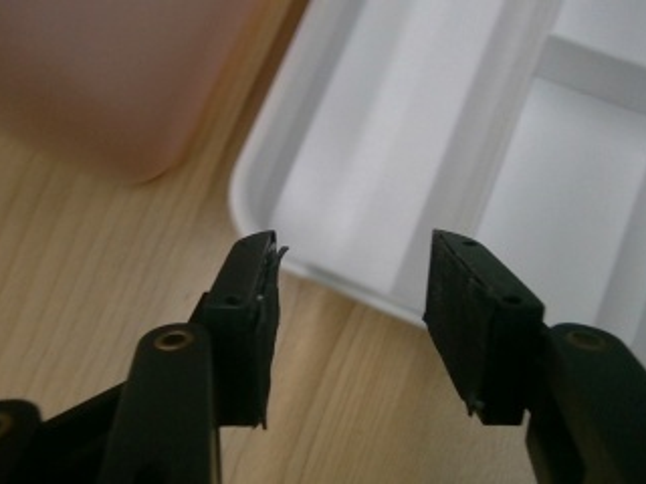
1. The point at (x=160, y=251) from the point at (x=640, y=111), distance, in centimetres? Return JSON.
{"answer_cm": 19.7}
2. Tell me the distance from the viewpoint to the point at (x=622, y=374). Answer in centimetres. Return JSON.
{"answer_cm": 6.2}
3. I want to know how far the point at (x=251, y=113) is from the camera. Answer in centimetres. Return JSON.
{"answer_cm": 17.7}
